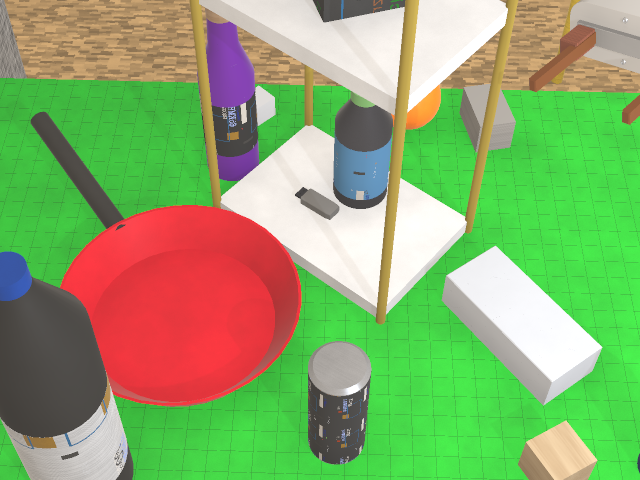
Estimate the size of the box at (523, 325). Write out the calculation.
True size ≈ 15.8 cm
Opposite edges: (464, 264), (577, 381)
Size in the image = √((577 - 464)² + (381 - 264)²) = 163 px
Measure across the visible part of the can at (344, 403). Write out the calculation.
True size ≈ 5.0 cm
Opposite edges: (308, 403), (367, 403)
Size in the image = 367 - 308 = 59 px
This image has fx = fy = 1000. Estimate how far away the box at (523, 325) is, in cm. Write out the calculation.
Depth = focal length · true size / size in the image = 1000 · 15.8 / 163 = 96.9 cm
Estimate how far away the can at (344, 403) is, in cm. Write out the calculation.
Depth = focal length · true size / size in the image = 1000 · 5.0 / 59 = 84.7 cm
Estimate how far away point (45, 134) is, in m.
1.09
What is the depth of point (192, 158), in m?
1.16
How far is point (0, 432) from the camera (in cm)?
93.8
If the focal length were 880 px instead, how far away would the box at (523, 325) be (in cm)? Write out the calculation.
Depth = focal length · true size / size in the image = 880 · 15.8 / 163 = 85.3 cm
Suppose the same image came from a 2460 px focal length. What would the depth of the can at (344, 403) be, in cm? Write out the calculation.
Depth = focal length · true size / size in the image = 2460 · 5.0 / 59 = 208.5 cm
